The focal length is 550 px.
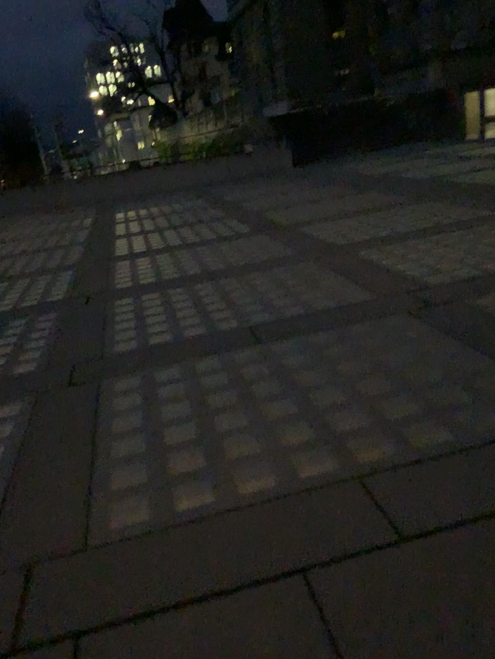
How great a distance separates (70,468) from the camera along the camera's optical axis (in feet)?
8.89

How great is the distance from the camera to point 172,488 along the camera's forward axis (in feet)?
7.97

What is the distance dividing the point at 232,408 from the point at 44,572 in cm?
131

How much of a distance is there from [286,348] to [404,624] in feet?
7.54

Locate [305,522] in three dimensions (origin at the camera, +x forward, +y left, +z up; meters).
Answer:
(2.10, -0.22, -0.73)

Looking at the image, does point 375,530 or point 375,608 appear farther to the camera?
point 375,530

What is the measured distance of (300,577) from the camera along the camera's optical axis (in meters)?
1.84

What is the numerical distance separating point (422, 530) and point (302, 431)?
0.87 meters

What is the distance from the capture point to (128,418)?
313cm

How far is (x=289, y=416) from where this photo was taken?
2.91m

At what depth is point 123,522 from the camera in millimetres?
2253

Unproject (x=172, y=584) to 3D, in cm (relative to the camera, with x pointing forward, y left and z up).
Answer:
(189, 25, -87)

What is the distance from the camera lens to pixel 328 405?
2955mm

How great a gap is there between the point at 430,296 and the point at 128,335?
95.6 inches

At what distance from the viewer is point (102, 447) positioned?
113 inches

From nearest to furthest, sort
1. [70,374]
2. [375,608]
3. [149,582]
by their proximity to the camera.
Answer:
[375,608] → [149,582] → [70,374]

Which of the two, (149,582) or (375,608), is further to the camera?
(149,582)

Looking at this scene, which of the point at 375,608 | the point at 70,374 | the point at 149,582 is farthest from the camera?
the point at 70,374

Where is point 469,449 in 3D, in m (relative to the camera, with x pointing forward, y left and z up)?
(2.37, -0.94, -0.51)

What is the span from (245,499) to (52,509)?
84 centimetres

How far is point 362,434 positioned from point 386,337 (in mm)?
1232

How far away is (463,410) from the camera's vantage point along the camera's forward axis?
268cm
